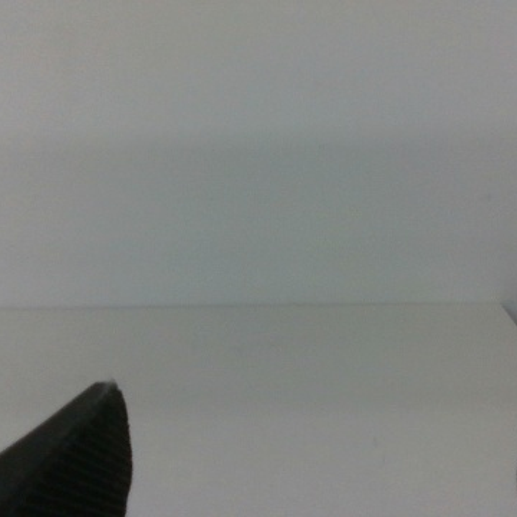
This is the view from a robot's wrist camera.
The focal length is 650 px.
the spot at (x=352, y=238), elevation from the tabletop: 7.5 cm
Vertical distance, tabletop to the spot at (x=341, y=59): 24.6 cm
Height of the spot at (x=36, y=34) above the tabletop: 26.9 cm
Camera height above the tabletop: 28.6 cm
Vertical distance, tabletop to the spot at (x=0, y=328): 0.0 cm
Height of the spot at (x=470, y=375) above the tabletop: 0.0 cm
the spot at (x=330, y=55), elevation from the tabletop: 24.9 cm
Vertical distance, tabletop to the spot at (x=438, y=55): 24.8 cm
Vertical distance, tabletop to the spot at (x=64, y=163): 15.4 cm
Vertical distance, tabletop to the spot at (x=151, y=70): 23.8 cm
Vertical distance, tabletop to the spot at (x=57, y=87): 22.3 cm
